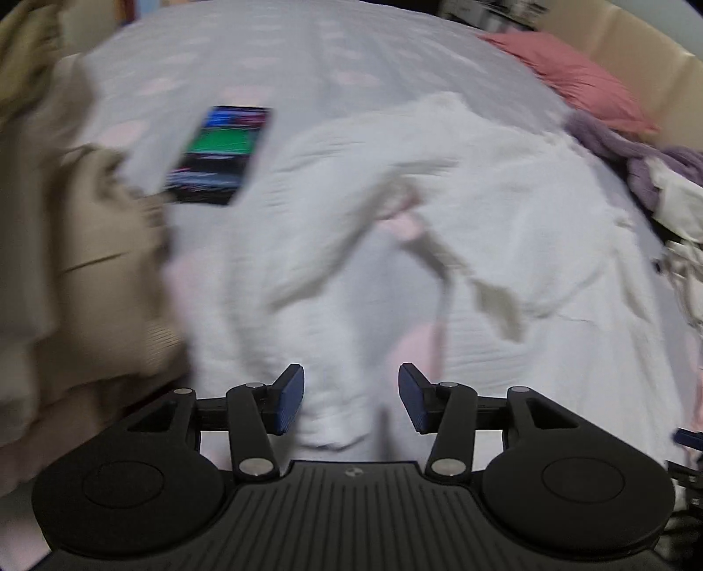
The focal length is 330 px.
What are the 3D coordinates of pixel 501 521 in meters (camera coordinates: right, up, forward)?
(0.025, -0.039, 0.042)

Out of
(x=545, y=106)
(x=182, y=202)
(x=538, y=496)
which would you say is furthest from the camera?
(x=545, y=106)

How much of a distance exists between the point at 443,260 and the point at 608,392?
0.20 metres

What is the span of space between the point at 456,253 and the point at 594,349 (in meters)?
0.16

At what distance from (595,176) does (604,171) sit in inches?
3.14

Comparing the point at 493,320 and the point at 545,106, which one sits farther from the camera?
the point at 545,106

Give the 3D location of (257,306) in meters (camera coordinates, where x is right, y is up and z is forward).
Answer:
(-0.052, -0.007, 0.168)

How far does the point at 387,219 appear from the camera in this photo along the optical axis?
24.4 cm

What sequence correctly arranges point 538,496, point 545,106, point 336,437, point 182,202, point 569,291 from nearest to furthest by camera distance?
1. point 538,496
2. point 336,437
3. point 182,202
4. point 569,291
5. point 545,106

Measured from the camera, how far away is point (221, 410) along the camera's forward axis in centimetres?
8.6

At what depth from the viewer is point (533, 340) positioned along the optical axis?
0.21 meters

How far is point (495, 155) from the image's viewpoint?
1.023 ft

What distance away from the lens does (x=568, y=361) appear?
0.21 m

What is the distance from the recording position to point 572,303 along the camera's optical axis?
9.57 inches

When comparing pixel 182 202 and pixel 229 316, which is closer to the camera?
pixel 229 316

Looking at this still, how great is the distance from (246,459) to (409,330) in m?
0.16

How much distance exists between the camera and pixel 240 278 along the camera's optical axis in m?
0.17

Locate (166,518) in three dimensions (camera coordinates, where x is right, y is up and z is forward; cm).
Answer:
(-3.3, -3.9, 3.9)

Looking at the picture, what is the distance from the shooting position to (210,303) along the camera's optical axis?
0.565 ft

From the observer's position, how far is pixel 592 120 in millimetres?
488

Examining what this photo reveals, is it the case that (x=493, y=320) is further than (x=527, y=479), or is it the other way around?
(x=493, y=320)

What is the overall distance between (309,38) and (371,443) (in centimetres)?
54.4

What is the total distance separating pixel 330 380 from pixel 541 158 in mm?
391
